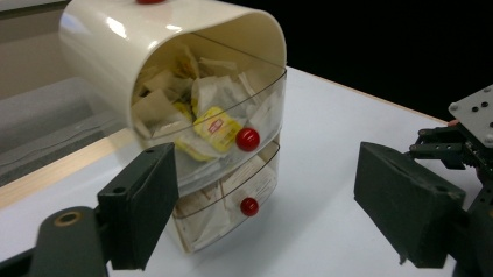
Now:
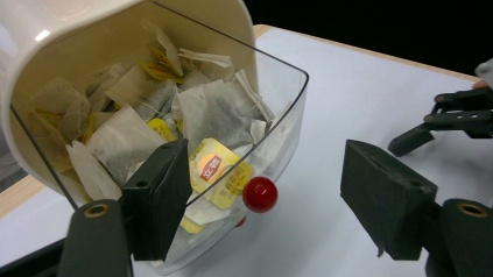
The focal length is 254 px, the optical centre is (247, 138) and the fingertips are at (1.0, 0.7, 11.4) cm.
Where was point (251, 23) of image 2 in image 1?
[283, 45]
